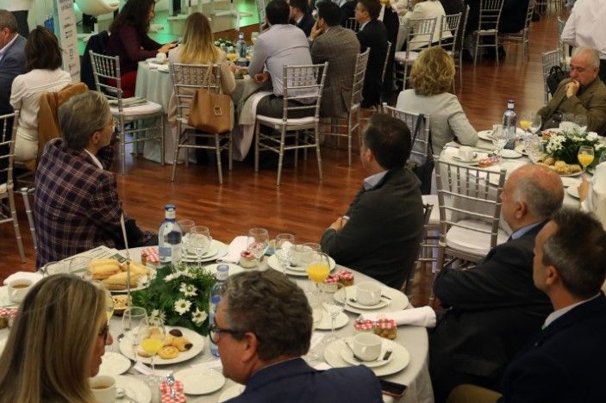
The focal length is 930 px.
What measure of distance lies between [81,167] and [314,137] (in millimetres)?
4289

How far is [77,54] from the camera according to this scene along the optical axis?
8786mm

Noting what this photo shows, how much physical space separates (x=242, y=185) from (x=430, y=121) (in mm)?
2122

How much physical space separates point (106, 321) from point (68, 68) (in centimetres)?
664

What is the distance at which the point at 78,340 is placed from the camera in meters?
2.13

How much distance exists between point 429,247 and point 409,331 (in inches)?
94.3

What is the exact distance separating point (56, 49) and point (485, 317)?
3.64 m

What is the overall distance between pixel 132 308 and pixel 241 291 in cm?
90

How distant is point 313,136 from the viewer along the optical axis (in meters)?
8.37

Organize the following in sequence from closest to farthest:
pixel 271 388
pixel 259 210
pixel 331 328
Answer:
pixel 271 388, pixel 331 328, pixel 259 210

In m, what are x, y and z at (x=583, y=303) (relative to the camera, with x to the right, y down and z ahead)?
(0.76, 0.27, 2.53)

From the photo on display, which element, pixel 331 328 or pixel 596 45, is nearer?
pixel 331 328

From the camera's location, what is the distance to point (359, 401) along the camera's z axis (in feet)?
7.08

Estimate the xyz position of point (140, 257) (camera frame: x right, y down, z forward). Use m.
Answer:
(-0.62, 0.21, 3.57)

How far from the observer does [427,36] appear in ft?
33.7

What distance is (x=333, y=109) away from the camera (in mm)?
7878

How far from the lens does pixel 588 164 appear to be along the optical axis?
4.97 metres

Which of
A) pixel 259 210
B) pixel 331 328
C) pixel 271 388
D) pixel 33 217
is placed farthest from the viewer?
pixel 259 210

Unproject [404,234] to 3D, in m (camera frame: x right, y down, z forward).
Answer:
(0.41, 0.13, 3.73)

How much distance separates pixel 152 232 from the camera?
594cm

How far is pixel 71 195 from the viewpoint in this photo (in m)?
3.92

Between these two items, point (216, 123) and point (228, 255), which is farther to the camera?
point (216, 123)

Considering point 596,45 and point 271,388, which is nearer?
point 271,388
